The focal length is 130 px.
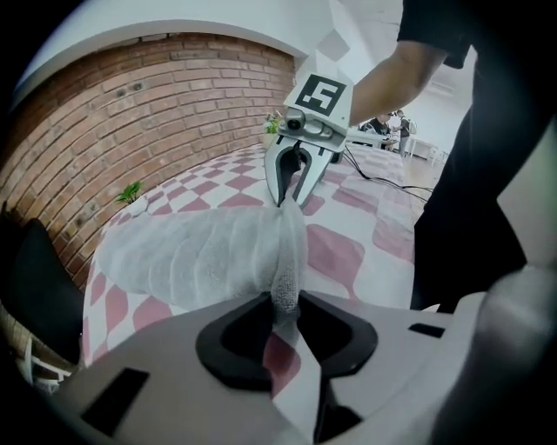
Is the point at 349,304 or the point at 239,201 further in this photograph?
the point at 239,201

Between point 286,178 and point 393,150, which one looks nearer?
point 286,178

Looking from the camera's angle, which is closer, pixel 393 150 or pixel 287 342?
pixel 287 342

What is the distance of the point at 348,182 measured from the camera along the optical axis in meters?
0.280

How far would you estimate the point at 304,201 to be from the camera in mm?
180

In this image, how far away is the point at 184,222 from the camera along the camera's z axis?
17.2 cm

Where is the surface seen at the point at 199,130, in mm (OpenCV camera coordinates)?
(-396, -461, 496)

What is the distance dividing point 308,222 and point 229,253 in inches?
4.60

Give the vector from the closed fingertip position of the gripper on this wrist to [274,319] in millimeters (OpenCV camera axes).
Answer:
(-14, 28, -11)

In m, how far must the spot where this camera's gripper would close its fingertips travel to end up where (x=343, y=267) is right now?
0.065

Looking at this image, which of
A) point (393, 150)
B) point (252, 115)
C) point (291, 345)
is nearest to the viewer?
point (291, 345)

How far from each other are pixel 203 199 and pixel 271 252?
241 millimetres

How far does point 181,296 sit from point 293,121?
0.255m

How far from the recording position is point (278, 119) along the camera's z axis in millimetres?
525

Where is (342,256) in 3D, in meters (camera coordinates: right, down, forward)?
(0.071, 0.037, 0.143)

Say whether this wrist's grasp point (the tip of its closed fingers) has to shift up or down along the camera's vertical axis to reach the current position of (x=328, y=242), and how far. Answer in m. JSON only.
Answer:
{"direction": "up", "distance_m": 0.031}

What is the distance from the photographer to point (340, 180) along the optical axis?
288 mm

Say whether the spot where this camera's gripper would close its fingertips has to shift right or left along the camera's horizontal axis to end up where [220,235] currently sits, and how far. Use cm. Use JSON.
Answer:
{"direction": "left", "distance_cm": 8.3}

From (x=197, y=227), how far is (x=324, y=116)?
0.222 metres

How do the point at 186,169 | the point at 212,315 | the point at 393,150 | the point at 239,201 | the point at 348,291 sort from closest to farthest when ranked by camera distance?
the point at 212,315, the point at 348,291, the point at 239,201, the point at 186,169, the point at 393,150

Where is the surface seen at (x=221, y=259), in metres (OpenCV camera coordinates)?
(-0.067, 0.038, 0.137)

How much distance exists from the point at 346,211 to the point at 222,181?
329 millimetres

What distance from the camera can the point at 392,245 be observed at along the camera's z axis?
143 mm

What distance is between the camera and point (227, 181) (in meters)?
0.344

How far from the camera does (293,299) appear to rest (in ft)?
0.331

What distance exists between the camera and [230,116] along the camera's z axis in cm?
57.0

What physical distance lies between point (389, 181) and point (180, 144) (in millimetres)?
809
